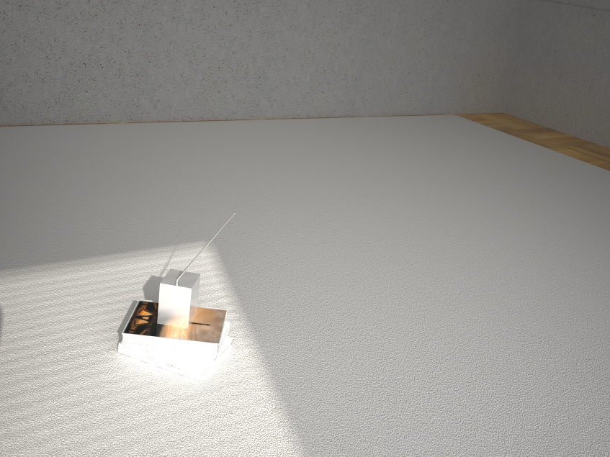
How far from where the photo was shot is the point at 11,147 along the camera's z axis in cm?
331

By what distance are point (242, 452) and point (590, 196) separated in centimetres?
308

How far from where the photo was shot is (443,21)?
5165mm

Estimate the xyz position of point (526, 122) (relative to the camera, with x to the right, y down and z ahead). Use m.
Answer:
(2.05, -0.98, 5.78)

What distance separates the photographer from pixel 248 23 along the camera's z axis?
420 cm

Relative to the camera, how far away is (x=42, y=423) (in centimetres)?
158

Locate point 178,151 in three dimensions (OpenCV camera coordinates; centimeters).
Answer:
(-71, -44, 362)

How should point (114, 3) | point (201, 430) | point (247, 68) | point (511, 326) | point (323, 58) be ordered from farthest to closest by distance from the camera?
point (323, 58), point (247, 68), point (114, 3), point (511, 326), point (201, 430)

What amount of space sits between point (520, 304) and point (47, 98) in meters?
2.83

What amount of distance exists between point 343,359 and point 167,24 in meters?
2.73

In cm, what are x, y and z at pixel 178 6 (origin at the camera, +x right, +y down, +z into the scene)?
(-79, -138, 389)

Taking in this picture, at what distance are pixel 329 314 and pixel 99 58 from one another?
242 cm

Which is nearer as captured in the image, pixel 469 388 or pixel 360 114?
pixel 469 388

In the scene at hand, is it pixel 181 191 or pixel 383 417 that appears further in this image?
pixel 181 191

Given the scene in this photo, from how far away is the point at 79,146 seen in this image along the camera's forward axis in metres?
3.47

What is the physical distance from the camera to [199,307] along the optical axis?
1951 mm

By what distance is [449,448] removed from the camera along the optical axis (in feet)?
5.48

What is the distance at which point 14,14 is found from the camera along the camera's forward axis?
11.2 feet

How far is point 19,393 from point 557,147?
175 inches

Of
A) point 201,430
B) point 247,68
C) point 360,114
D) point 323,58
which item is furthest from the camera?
point 360,114

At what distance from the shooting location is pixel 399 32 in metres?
4.95

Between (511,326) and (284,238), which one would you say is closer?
(511,326)

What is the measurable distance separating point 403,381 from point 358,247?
904 millimetres
